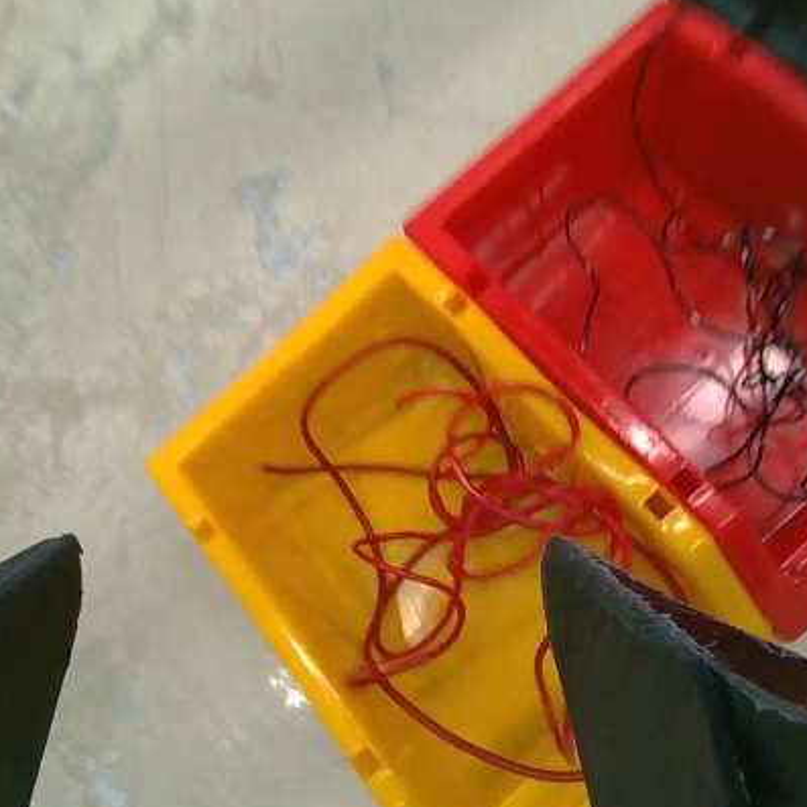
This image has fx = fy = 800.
1. If this photo were flipped top to bottom, which half would the part of the red tray @ (742, 139) appear in, left or right?
(A) left
(B) right
B
2. If the image were rotated a full 360 degrees, which side would the red tray @ (742, 139) be on, left or right?
(A) right
(B) left
A
